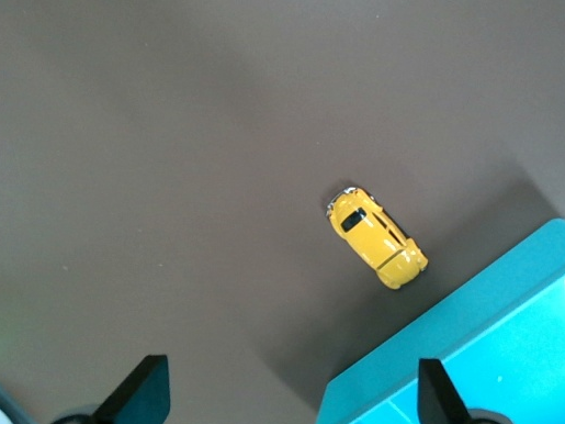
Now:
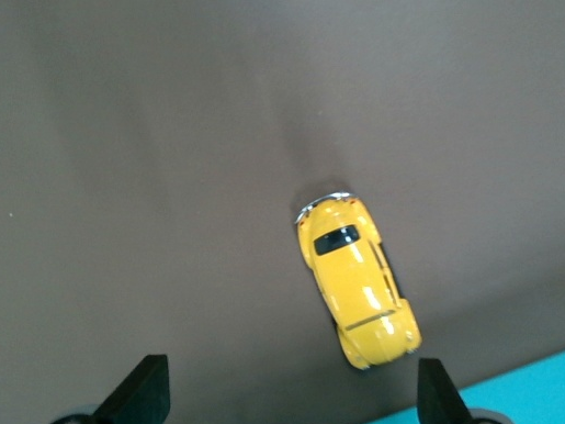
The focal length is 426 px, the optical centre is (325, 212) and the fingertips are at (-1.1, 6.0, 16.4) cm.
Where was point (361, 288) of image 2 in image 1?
[381, 241]
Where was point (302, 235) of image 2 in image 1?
[333, 222]
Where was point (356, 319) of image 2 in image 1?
[382, 261]
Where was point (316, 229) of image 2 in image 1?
[340, 216]
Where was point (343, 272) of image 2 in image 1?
[365, 237]
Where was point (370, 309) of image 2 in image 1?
[390, 251]
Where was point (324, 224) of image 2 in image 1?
[343, 212]
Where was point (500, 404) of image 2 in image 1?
[493, 281]
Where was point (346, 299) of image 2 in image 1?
[371, 252]
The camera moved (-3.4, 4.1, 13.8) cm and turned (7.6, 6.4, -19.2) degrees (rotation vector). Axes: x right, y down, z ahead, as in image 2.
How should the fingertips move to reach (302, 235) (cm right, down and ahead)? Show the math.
Same point in image 1: (333, 222)
Lens distortion: small
With the camera's turn undone = (333, 222) rotated by (-7.6, -6.4, 19.2) degrees = (273, 272)
Shift in y = 272 - 235 = 37 px
Pixels from centre = 272 - 212 = 60 px
Depth = (focal length * move down - pixels from centre * move ahead) / shift = (426 * 4.1 - 60 * 13.8) / 37 = (1746.6 - 828) / 37 = 918.6 / 37 = 24.8 cm
Right of the camera = (x - centre x) * depth / focal length = (302 - 325) * 24.8 / 426 = -1.3 cm
Down from the camera = (y - centre y) * depth / focal length = (235 - 212) * 24.8 / 426 = 1.3 cm
Offset = (right, down, depth) - fingertips = (-1.3, 1.3, 24.8) - (-1.1, 6.0, 16.4) = (-0.2, -4.7, 8.4) cm
Would closing now pinch that exact spot? no
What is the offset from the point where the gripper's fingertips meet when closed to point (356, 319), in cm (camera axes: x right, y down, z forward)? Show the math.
Same point in image 1: (382, 261)
Lens distortion: small
With the camera's turn undone = (382, 261) rotated by (-7.6, -6.4, 19.2) degrees = (307, 327)
Shift in x = 307 - 356 = -49 px
Pixels from centre = 307 - 325 = -18 px
Depth = (focal length * move right - pixels from centre * move ahead) / shift = (426 * (-3.4) - (-18) * 13.8) / (-49) = (-1448.4 - (-248.4)) / (-49) = -1200 / (-49) = 24.5 cm
Right of the camera = (x - centre x) * depth / focal length = (356 - 325) * 24.5 / 426 = 1.8 cm
Down from the camera = (y - centre y) * depth / focal length = (319 - 212) * 24.5 / 426 = 6.2 cm
Offset = (right, down, depth) - fingertips = (1.8, 6.2, 24.5) - (-1.1, 6.0, 16.4) = (2.9, 0.2, 8.1) cm
Would closing now pinch that exact spot? no
